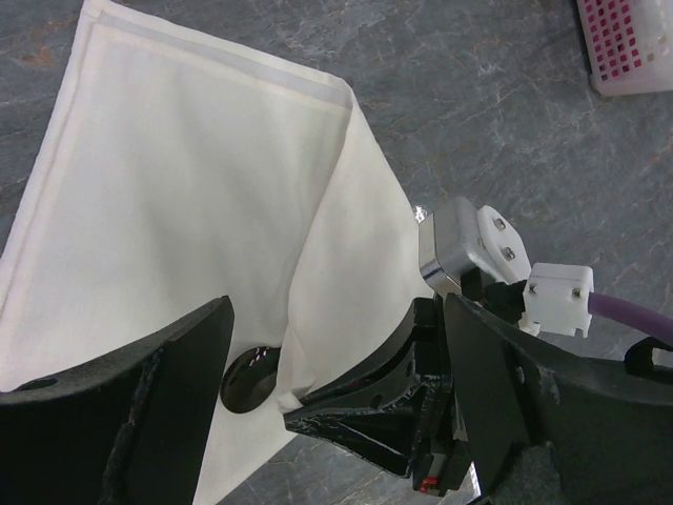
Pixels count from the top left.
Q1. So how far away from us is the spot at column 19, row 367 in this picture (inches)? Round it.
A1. 10 in, roughly.

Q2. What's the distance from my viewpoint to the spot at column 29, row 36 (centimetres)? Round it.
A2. It's roughly 26 cm from the lens.

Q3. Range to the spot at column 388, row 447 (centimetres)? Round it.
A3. That's 23 cm.

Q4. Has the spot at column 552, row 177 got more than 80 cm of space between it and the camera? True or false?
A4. False

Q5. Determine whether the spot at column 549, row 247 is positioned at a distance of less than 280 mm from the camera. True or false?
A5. False

